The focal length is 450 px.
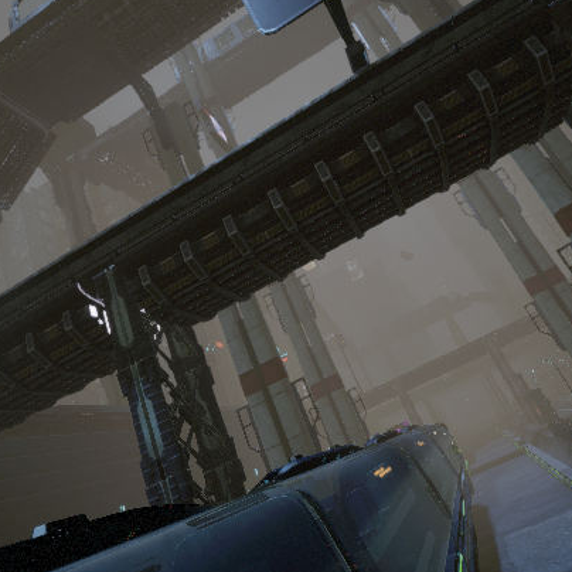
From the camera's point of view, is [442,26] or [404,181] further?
[404,181]

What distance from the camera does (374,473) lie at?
28.9 ft

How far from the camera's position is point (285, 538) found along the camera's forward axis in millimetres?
5625

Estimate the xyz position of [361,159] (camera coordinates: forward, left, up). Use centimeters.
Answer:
(1068, -183, 301)

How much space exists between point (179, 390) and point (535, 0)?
12.7m

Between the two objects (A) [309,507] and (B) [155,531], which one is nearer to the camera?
(B) [155,531]

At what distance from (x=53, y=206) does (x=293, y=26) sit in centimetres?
5081

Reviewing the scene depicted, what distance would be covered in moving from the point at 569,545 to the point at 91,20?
105 feet

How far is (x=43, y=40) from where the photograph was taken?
24252 millimetres

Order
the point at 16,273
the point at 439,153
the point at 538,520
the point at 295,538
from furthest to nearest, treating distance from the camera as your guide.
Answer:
the point at 16,273
the point at 538,520
the point at 439,153
the point at 295,538

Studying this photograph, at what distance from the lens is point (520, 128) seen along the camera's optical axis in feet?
36.0

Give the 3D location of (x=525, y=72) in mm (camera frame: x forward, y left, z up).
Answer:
(9966, -5445, 4823)

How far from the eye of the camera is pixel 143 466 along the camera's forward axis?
36.8 feet

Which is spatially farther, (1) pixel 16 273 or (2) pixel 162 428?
(1) pixel 16 273

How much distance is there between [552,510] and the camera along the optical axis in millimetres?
21462

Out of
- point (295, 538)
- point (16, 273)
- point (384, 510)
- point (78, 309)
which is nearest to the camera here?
point (295, 538)

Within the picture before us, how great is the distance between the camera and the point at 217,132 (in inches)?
1401

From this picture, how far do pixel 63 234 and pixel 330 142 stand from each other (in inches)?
2794

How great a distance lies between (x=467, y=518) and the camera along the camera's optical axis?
17201 mm

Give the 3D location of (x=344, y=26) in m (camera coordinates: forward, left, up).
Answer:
(9.54, -1.27, 5.50)

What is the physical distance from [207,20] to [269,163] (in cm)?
1816

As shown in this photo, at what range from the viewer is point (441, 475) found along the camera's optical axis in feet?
65.0

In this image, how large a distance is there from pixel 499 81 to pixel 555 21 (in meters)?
2.11
